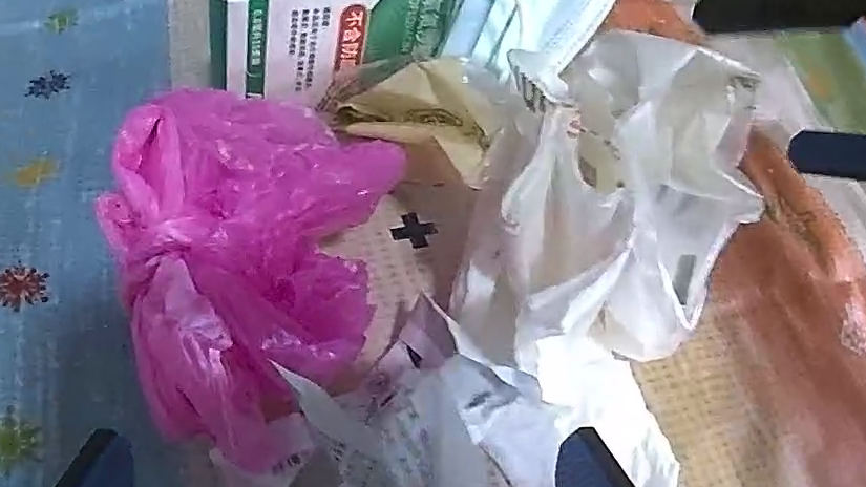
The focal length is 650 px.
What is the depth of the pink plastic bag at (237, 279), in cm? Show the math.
Physical size ≈ 6.8 cm
Opposite edges: (112, 252), (372, 309)
Apparent size = √((372 − 112)² + (309 − 252)²) = 266 px
Distance from the camera = focal length × physical size ÷ apparent size = 650 × 6.8 ÷ 266 = 16.6 cm
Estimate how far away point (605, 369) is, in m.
0.184
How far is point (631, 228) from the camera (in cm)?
14.8
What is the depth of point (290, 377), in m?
0.144
